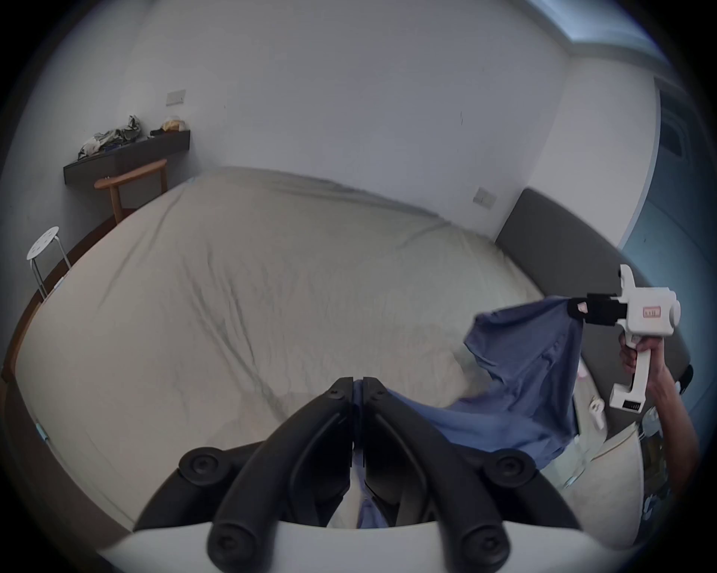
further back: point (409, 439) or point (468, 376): Point (468, 376)
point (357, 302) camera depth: 0.482 m
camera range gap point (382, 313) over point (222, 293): 0.098 m
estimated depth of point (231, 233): 0.536 m
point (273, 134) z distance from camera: 0.940 m
